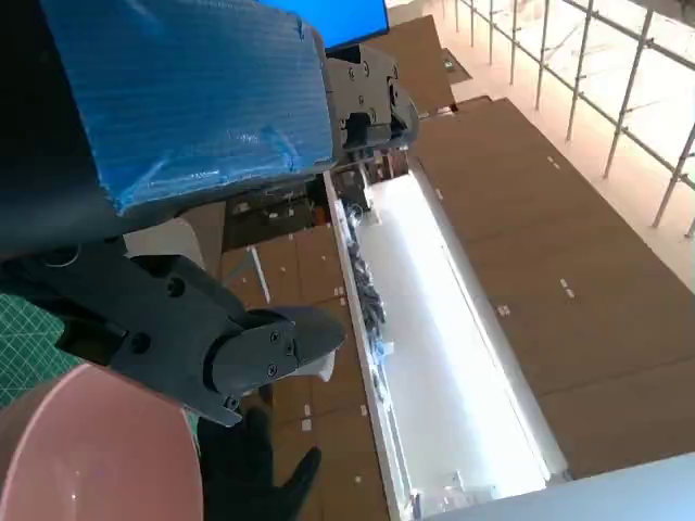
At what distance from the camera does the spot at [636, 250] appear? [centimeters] Around 225.6 centimeters.
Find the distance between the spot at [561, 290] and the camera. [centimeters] 221.7 centimeters from the camera.
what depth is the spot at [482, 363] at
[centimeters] It's about 229.1 centimeters away.
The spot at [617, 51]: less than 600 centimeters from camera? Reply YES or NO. YES
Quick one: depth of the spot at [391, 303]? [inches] About 107.6 inches.
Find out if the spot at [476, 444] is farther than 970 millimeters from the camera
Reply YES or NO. YES
